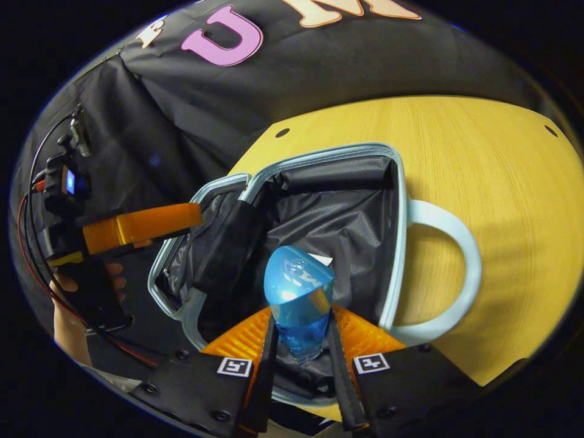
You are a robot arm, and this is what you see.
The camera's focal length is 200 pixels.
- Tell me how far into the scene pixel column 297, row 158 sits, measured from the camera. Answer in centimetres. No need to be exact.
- 27 centimetres
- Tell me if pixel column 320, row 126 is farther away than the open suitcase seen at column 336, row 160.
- yes
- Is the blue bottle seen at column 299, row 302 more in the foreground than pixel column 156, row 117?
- yes
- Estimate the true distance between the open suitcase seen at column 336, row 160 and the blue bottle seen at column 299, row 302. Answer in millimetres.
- 223 millimetres
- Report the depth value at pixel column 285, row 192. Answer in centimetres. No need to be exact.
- 32 centimetres
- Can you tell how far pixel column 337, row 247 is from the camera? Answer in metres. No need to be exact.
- 0.25 metres
